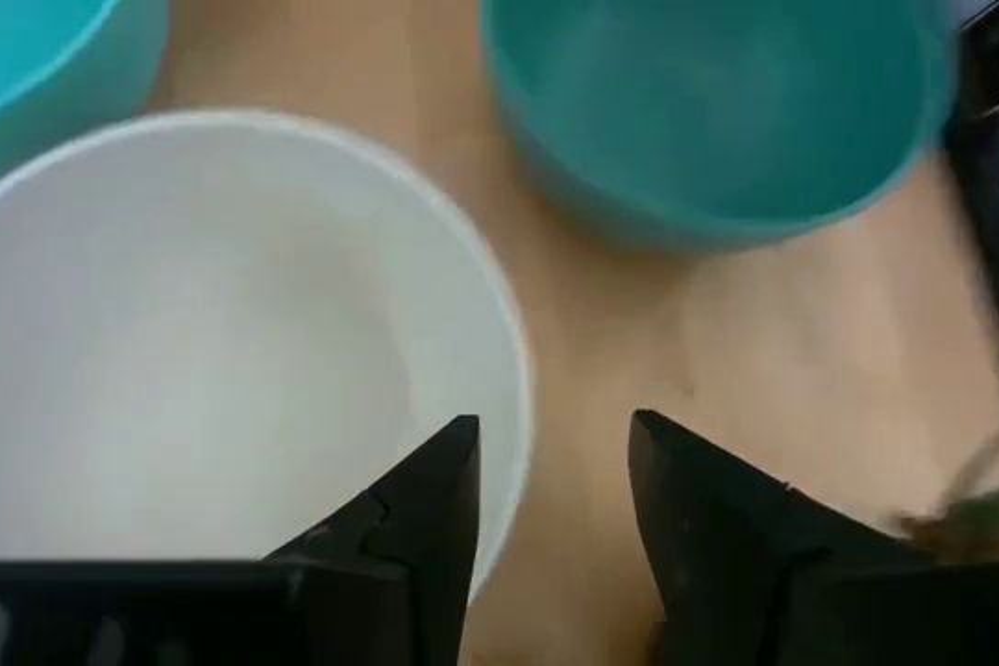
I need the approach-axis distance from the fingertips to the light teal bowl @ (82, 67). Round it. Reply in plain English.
9 centimeters more.
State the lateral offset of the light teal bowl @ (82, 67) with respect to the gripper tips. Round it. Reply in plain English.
Should be 13 centimeters to the left.
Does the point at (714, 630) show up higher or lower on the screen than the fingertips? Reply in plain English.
In the picture, the point at (714, 630) appears lower than the fingertips.
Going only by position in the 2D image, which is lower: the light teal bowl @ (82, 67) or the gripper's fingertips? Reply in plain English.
The gripper's fingertips are lower in the 2D image.
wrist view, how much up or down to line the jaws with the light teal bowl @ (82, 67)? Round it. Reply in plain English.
Around 7 centimeters up, I think.
